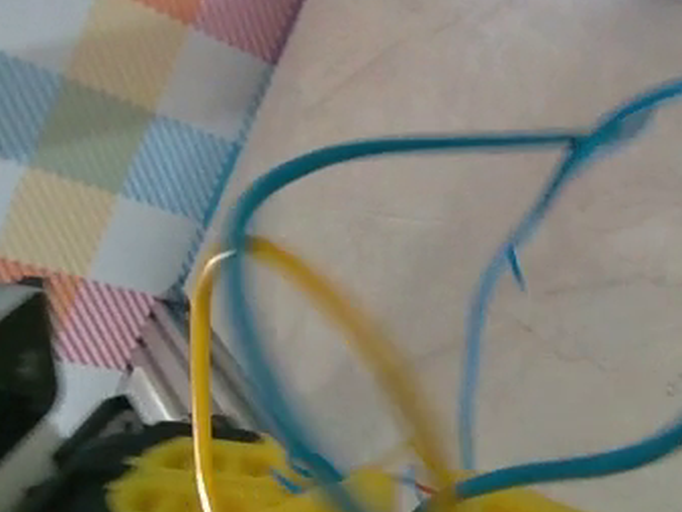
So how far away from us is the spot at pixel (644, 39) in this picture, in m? Looks like 0.391 metres.
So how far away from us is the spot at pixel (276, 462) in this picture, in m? Looks like 0.240 metres.
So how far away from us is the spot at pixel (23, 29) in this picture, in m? Looks like 0.690 metres.
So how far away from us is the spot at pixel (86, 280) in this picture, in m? Looks like 0.789 metres.
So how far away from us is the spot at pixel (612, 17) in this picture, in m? Looks like 0.413 metres.
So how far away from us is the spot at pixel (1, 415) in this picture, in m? Looks like 0.224 metres.
